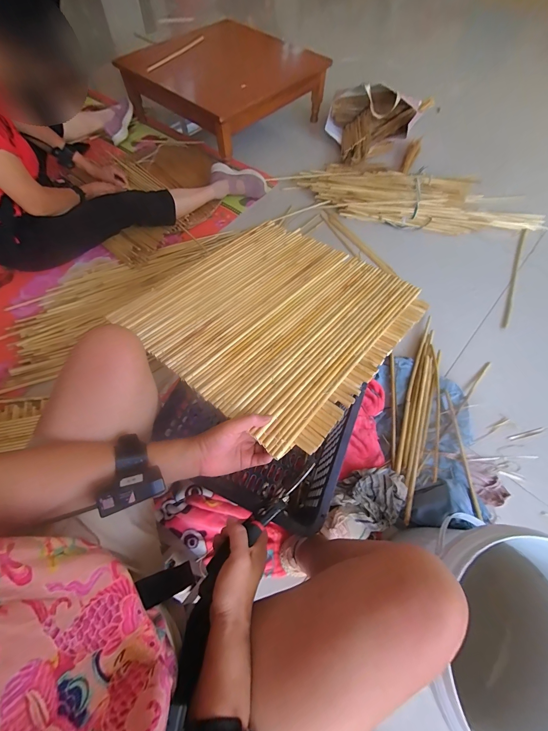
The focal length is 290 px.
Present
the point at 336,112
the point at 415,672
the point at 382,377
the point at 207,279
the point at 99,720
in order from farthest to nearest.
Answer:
the point at 336,112 > the point at 382,377 > the point at 207,279 > the point at 415,672 > the point at 99,720

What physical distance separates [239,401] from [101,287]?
33.91 inches

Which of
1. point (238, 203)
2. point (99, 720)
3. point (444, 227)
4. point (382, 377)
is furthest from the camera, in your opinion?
point (238, 203)

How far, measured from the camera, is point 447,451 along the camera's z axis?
0.769 m

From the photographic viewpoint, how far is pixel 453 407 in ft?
2.729

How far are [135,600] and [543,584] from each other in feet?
2.164

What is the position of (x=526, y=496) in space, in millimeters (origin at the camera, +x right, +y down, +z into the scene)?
(656, 340, 752)

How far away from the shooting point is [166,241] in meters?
1.124

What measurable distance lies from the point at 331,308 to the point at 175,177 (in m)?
1.129

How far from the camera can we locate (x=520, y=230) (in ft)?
3.851

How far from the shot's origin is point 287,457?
0.757m

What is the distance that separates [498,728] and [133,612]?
59.1cm

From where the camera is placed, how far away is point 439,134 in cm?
168.6

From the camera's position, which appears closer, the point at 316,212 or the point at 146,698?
the point at 146,698

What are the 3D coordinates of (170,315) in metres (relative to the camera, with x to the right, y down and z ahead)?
(-0.203, -0.098, 0.566)

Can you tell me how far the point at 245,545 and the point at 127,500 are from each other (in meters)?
0.147

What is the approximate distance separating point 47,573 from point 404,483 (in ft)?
2.274

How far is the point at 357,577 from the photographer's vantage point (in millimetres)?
308

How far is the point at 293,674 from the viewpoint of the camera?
0.281 meters

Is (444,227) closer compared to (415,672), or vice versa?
(415,672)

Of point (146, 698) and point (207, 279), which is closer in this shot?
point (146, 698)

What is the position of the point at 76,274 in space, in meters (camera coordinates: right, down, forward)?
(-0.719, -0.331, 1.056)

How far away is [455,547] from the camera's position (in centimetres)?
43.0
